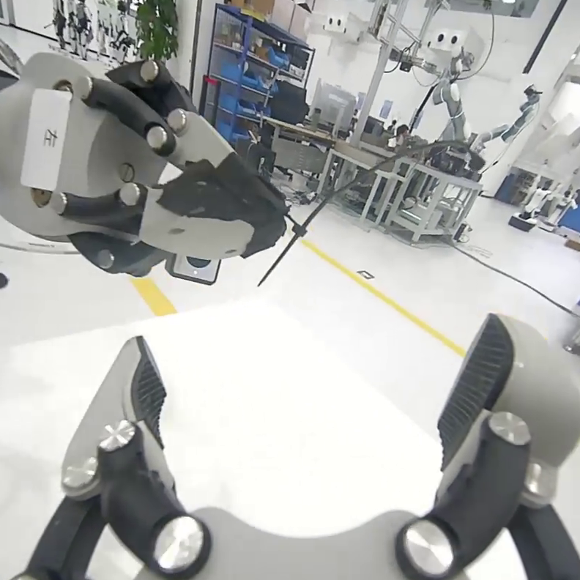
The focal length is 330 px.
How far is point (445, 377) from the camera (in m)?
1.866
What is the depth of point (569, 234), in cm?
545.0
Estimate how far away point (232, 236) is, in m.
0.136
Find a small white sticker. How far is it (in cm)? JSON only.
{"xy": [48, 115], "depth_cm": 13.2}
